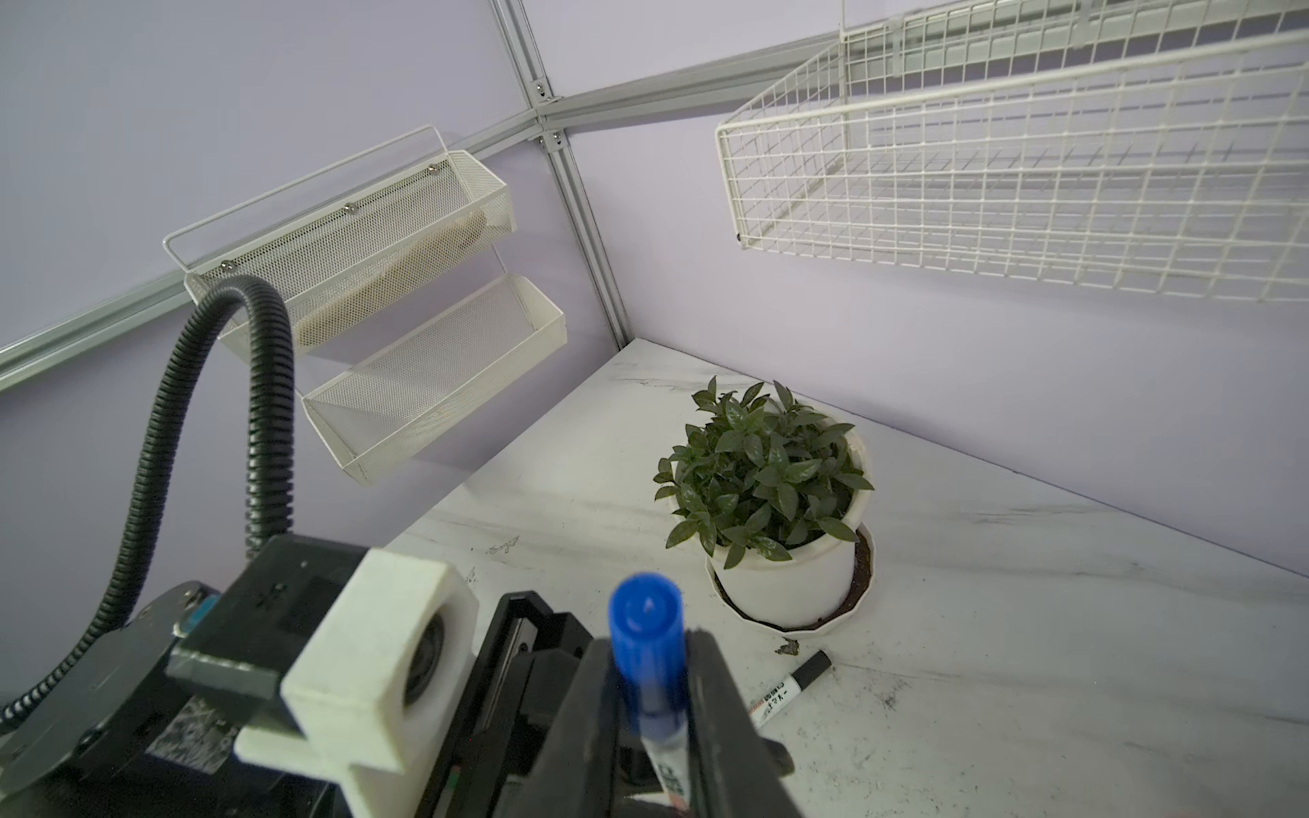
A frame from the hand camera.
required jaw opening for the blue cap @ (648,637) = 1.2 cm
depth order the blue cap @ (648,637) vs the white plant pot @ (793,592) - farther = the white plant pot
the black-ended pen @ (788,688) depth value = 38.3 cm
